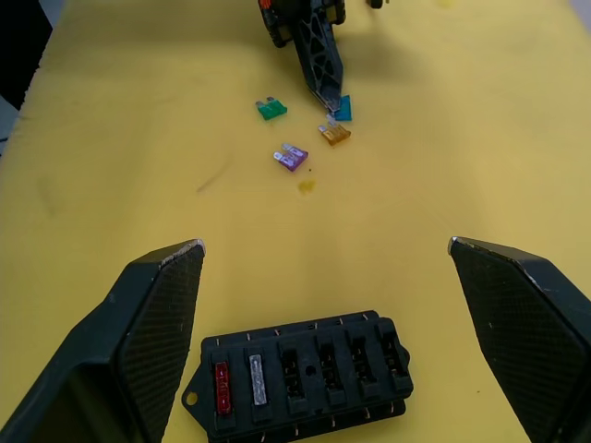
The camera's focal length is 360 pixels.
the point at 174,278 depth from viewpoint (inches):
3.1
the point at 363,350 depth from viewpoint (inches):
6.9
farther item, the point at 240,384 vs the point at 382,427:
point at 382,427
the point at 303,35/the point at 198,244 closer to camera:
point at 198,244
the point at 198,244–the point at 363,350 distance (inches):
4.4
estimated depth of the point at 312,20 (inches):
10.9
